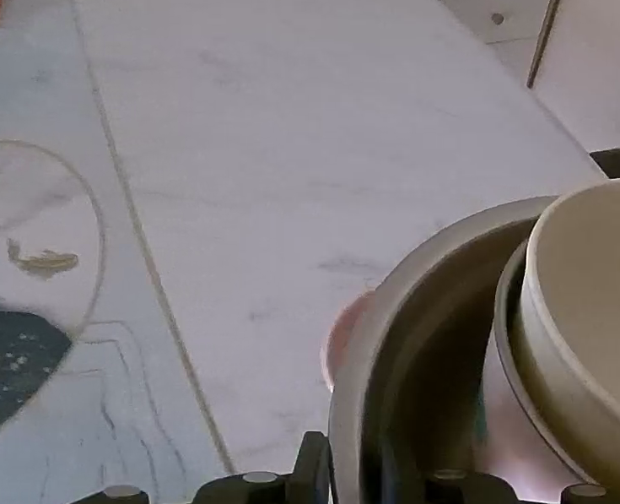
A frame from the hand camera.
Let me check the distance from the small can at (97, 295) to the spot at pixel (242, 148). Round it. I don't see any small can in this image.
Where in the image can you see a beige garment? I can't see the beige garment here.
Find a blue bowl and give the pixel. I can't spot any blue bowl.
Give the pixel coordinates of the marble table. (235, 111)
